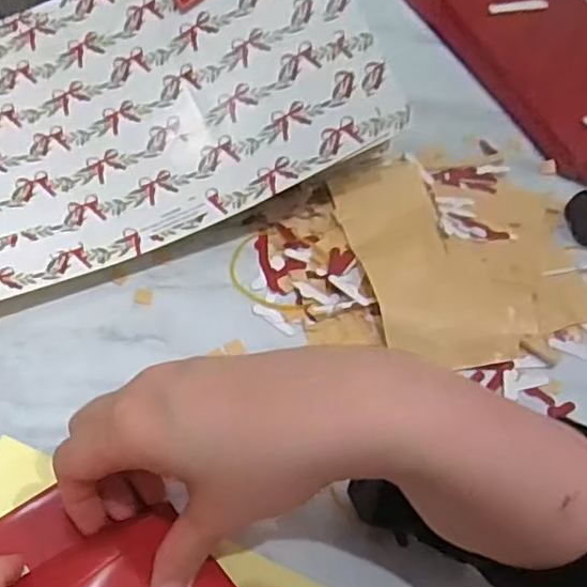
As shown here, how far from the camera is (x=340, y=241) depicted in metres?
0.419

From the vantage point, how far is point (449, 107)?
0.540 m

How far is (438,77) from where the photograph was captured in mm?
560

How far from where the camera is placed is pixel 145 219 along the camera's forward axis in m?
0.372

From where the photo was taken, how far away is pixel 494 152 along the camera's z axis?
51.7 centimetres

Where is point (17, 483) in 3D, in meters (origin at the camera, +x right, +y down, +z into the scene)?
(-0.135, 0.091, 0.272)

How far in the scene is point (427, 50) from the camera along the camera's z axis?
583mm

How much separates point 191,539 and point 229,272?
190 mm

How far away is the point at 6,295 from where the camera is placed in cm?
32.4

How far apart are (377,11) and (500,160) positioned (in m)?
0.188

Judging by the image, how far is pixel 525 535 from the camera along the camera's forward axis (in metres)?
0.224

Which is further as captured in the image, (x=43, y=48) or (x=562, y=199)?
(x=562, y=199)

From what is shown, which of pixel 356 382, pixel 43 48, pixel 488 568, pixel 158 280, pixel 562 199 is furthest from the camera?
pixel 562 199

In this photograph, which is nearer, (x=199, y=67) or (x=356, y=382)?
(x=356, y=382)

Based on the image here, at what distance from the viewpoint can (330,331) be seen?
0.381 m

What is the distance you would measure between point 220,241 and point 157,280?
0.173 feet

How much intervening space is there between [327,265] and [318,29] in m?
0.134

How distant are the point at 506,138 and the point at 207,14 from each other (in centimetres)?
23.7

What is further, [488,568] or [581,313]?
[581,313]

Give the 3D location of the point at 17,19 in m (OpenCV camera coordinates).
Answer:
(-0.179, -0.167, 0.425)

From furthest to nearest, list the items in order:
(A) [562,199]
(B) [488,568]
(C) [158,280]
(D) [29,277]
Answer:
(A) [562,199]
(C) [158,280]
(D) [29,277]
(B) [488,568]

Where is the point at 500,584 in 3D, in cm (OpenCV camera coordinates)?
(8.1, 11.6, 24.5)

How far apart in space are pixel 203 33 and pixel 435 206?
18.0 cm
